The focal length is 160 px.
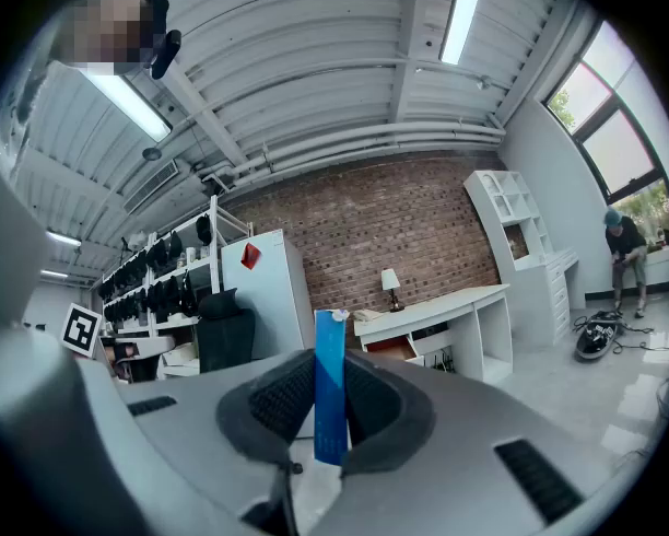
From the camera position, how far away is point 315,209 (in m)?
1.731

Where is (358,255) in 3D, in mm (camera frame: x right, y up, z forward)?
(231, 124, 1611)

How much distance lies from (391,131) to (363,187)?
752 mm

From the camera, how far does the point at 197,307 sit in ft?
3.221

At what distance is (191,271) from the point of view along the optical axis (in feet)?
3.519

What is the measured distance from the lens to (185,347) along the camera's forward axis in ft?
3.563

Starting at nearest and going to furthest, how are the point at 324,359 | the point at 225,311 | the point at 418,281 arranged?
the point at 324,359, the point at 225,311, the point at 418,281

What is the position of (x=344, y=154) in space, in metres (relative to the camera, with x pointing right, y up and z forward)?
(0.123, 1.254, 1.624)

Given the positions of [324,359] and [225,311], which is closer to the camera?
[324,359]

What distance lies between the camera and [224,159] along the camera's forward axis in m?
1.502

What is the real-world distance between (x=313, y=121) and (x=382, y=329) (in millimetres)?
2147

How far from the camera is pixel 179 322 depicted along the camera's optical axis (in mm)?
940

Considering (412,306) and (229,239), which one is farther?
(229,239)

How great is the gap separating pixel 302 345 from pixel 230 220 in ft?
4.246

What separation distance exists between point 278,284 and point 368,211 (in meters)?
1.208

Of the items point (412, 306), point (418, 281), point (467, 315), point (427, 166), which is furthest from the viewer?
point (427, 166)

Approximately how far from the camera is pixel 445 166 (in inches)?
66.86

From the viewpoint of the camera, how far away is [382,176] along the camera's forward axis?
5.695 ft

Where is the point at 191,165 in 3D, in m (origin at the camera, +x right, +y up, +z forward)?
(-1.718, 1.256, 1.415)

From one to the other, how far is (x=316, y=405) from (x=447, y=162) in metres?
2.644

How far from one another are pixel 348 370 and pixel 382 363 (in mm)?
22

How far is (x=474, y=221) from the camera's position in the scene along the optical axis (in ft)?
5.109

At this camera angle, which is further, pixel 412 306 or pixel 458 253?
pixel 458 253
